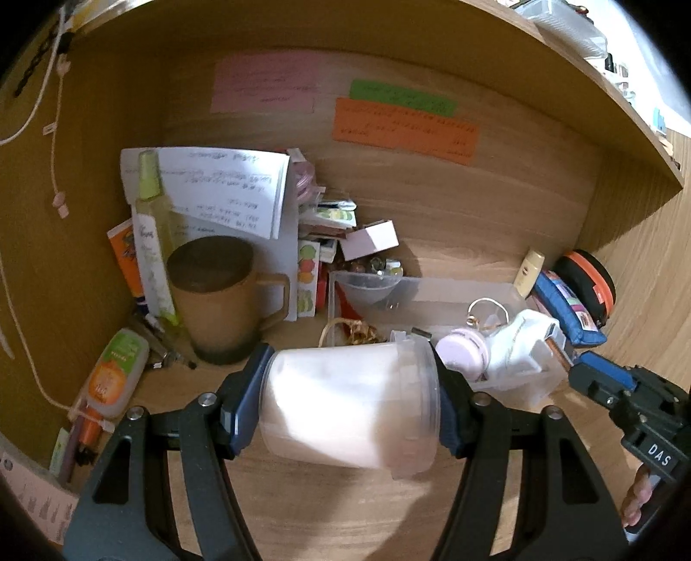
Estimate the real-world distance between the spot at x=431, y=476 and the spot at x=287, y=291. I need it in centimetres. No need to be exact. around 23 cm
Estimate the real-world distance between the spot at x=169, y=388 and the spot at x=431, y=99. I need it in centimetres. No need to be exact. around 48 cm
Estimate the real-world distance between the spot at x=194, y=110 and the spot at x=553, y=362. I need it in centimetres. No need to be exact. around 55 cm
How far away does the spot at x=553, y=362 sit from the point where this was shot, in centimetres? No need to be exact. around 20 cm
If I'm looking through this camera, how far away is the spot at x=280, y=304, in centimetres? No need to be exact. around 29 cm
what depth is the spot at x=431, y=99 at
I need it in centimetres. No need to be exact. around 29 cm
